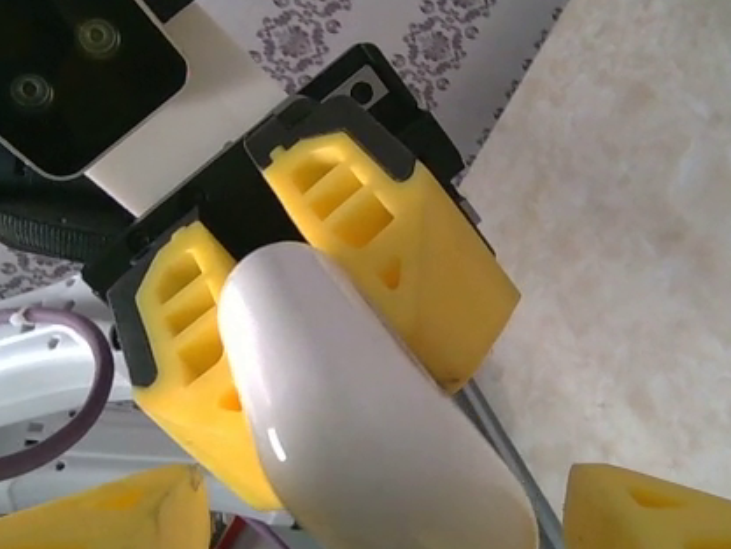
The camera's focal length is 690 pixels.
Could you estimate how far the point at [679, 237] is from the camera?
44.4 cm

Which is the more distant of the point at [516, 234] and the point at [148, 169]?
the point at [516, 234]

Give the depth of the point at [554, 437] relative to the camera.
48.9 cm

